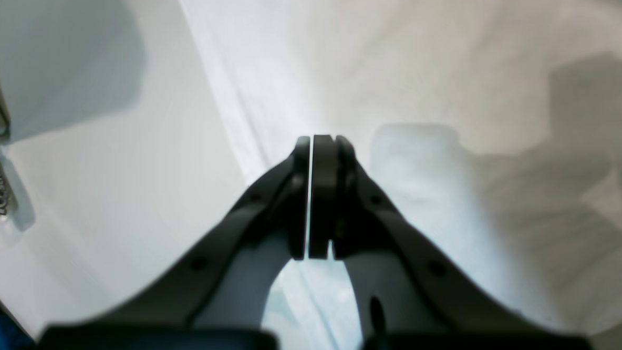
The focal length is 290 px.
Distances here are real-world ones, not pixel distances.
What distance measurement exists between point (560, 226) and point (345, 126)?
12.7cm

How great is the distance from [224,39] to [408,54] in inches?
4.48

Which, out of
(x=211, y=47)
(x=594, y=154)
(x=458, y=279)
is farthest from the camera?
(x=211, y=47)

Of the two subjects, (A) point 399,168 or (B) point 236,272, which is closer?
(B) point 236,272

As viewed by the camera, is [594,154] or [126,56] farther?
[126,56]

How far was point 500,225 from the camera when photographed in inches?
6.08

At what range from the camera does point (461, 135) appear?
0.500 feet

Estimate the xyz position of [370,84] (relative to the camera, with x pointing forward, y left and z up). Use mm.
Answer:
(163, -34, 52)

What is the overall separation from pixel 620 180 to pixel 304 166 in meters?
0.157

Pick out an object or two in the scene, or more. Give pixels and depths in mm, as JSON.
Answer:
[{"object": "white cloth", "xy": [400, 63], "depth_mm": 155}]

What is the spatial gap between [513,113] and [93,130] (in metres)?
0.293

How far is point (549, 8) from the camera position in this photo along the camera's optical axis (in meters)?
0.128

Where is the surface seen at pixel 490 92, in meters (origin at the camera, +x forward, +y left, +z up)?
(0.143, -0.093, 0.042)

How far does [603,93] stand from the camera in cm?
12.8

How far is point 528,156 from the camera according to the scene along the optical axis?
14.3cm

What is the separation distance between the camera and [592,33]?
124mm

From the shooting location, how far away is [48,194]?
0.267 m

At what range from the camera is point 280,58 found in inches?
6.84
